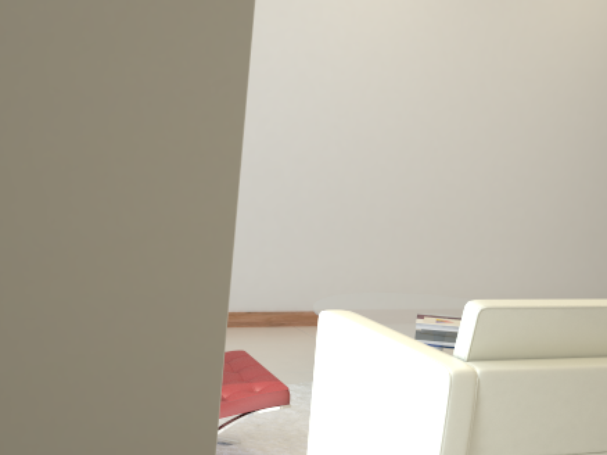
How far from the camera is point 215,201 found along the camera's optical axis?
1.71 metres

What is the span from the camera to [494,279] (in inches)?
345

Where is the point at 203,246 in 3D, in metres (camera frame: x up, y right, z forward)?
(-0.02, -0.14, 1.71)

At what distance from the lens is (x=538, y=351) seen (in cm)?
391

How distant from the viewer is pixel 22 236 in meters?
1.62

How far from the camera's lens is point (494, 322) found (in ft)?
12.5

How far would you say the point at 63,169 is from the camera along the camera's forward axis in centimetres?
163

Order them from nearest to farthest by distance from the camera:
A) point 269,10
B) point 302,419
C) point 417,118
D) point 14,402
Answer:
1. point 14,402
2. point 302,419
3. point 269,10
4. point 417,118

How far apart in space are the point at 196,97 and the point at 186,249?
20 cm

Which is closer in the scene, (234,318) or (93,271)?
(93,271)

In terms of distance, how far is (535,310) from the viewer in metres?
3.84

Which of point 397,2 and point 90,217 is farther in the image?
point 397,2

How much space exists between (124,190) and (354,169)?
21.7 feet

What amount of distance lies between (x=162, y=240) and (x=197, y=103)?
190 mm

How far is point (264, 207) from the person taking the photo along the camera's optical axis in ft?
26.3

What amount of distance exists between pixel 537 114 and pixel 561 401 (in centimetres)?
512

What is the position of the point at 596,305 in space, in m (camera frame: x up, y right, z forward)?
(-0.25, 0.93, 3.93)

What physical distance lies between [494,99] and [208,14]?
23.3 feet

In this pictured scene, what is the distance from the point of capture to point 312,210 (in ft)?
26.8

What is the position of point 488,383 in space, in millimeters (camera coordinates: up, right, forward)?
(-464, 556, 3747)

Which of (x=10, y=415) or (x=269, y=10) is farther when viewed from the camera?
(x=269, y=10)

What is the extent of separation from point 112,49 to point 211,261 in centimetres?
32

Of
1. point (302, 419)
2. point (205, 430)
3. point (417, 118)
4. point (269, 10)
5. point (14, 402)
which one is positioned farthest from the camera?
point (417, 118)
